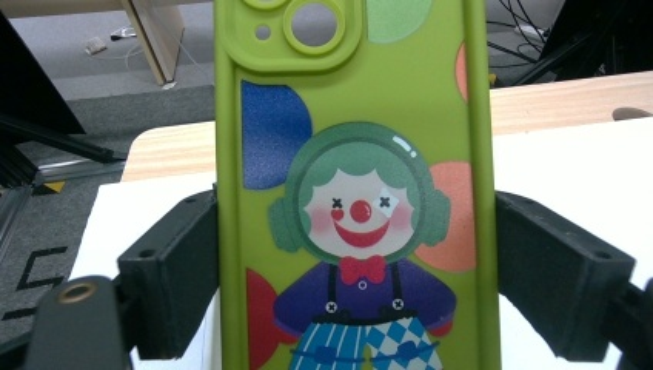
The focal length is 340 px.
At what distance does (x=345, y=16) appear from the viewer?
87mm

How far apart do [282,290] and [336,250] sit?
18mm

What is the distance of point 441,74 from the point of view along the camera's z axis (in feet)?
0.292

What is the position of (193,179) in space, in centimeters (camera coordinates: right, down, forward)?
(-11.9, -0.5, 29.7)

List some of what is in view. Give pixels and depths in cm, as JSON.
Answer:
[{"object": "clown", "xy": [354, 193], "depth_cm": 8.7}]

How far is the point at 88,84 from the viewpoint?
1550 millimetres

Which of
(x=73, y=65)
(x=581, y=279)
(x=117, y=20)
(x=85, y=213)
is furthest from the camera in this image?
(x=117, y=20)

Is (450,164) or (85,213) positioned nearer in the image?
(450,164)

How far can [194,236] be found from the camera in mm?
74

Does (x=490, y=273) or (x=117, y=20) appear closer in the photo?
(x=490, y=273)

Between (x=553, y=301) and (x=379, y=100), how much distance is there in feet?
0.198

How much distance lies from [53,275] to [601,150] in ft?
4.069

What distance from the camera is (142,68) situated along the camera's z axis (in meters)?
1.634

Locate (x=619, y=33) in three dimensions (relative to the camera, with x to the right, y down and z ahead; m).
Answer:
(0.980, -0.509, 1.111)

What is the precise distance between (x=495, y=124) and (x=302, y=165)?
36.0cm

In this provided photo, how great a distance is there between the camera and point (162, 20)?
5.137ft

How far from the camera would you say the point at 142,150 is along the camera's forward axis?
35.1 centimetres

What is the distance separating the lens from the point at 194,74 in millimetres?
1600
